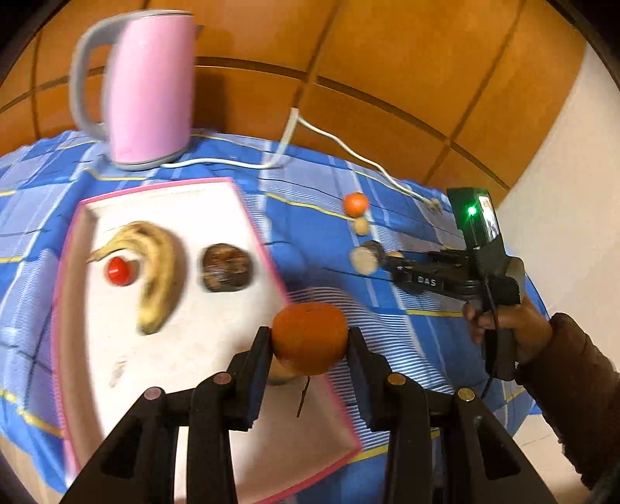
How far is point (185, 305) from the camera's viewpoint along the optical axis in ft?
0.577

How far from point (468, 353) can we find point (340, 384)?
0.203 metres

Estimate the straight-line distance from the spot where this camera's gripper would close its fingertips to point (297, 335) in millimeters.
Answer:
28

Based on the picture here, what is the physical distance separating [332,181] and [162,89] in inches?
12.53

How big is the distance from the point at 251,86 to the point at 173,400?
503 millimetres

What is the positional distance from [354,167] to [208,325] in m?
0.424

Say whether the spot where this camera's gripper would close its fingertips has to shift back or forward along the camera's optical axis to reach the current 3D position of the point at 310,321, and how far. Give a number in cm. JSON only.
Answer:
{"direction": "back", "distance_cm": 2.3}

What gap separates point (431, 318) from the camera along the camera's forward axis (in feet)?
0.894

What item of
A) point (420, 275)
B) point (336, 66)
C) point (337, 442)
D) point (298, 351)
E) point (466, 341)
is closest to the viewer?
point (298, 351)

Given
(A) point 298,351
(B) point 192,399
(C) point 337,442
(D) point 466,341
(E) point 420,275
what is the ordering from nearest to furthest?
(B) point 192,399, (A) point 298,351, (C) point 337,442, (E) point 420,275, (D) point 466,341

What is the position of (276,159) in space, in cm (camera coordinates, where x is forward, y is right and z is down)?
(33.4, -4.8, -16.9)

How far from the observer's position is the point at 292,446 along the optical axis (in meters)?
0.135

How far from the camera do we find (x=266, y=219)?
0.253 metres

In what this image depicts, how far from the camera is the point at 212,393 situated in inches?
2.56

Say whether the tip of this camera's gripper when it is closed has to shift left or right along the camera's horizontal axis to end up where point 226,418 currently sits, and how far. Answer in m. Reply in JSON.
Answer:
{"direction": "left", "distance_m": 0.025}

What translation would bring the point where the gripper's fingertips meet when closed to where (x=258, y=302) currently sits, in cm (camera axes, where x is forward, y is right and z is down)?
(7.0, -4.2, -0.7)

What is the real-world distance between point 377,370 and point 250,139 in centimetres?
47.0

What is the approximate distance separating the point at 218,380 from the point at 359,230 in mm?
283

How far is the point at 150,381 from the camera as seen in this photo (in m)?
0.129

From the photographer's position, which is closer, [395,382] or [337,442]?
[395,382]

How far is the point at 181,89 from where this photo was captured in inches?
8.67

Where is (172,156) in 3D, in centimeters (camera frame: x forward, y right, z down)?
(28.4, -20.2, -17.1)

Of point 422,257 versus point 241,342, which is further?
point 422,257

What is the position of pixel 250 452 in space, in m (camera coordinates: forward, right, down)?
(0.124, -0.039, 0.123)

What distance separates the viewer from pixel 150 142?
242mm

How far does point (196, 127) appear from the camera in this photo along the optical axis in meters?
0.396

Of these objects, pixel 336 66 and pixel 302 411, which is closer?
pixel 302 411
